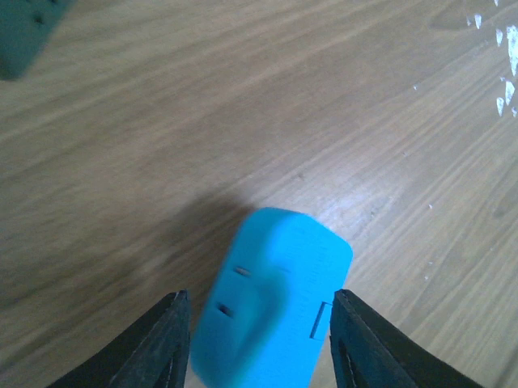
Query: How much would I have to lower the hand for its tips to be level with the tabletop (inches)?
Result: Approximately 1 inch
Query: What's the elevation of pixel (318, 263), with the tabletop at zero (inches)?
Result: Approximately 1 inch
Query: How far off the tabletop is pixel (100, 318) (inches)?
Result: Approximately 0 inches
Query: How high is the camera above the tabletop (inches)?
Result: Approximately 4 inches
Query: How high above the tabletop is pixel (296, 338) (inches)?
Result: Approximately 1 inch
